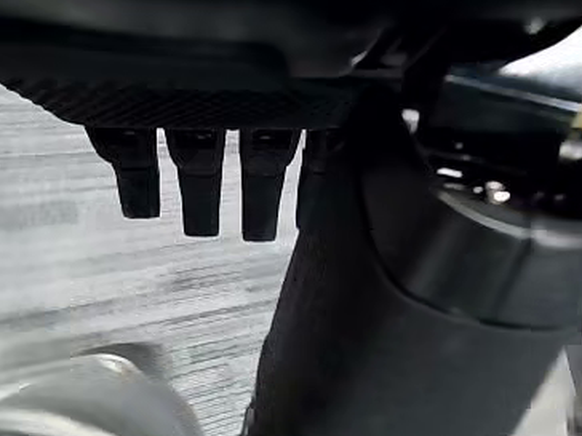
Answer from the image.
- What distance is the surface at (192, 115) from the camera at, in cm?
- about 8.2 centimetres
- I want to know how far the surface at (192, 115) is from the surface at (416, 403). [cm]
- about 5.8 centimetres
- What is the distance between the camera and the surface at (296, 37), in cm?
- about 5.8 centimetres
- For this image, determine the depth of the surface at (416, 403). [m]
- about 0.072 metres
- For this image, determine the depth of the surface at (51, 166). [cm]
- about 53.9 centimetres
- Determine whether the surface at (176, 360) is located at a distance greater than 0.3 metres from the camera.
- yes
